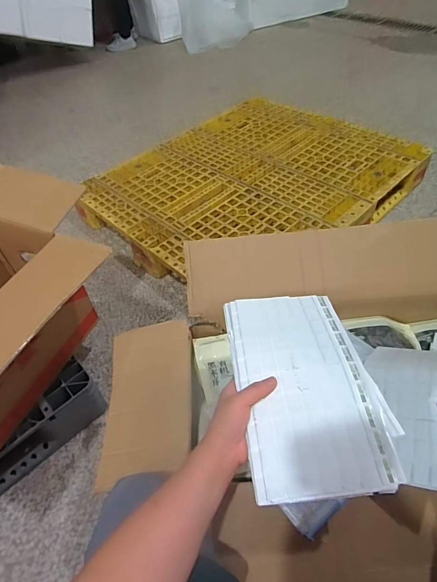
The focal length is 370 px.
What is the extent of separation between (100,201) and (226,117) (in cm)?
95.8

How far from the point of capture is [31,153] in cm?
216.9

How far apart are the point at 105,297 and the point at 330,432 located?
108.1 cm

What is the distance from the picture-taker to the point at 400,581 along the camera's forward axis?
512 millimetres

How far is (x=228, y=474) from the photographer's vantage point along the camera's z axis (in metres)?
0.43

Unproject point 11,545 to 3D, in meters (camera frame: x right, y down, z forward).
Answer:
(-0.479, 0.586, 0.873)

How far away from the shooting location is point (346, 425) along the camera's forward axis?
1.444ft

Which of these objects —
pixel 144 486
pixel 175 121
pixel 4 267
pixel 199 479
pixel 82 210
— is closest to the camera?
pixel 199 479

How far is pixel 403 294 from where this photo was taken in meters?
0.79

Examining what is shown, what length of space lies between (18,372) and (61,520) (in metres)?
0.37

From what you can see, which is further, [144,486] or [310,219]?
[310,219]

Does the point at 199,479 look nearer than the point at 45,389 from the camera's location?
Yes

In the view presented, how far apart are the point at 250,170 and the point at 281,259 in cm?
99.0

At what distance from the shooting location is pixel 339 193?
146.5cm

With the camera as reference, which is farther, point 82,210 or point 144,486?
point 82,210

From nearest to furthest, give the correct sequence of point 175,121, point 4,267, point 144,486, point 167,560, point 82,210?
1. point 167,560
2. point 144,486
3. point 4,267
4. point 82,210
5. point 175,121

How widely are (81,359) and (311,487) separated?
3.062 feet

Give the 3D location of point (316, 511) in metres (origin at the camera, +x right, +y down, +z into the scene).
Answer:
(0.126, 0.283, 0.497)

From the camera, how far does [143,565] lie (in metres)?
0.37

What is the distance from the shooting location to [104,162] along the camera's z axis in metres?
2.10

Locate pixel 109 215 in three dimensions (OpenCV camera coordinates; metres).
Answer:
(-0.425, -0.296, 1.441)

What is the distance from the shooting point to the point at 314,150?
170.5 centimetres

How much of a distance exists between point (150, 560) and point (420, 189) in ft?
6.12
